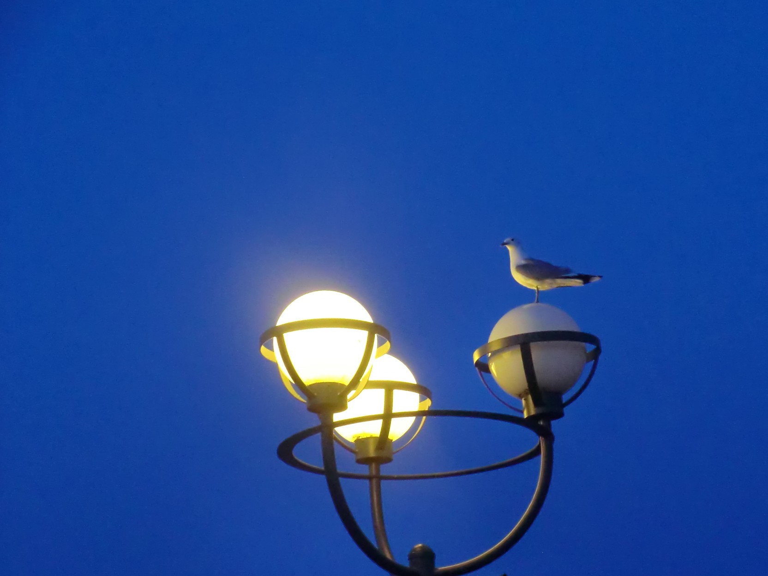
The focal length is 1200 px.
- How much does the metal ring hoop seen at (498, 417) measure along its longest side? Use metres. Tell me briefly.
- 1.02 metres.
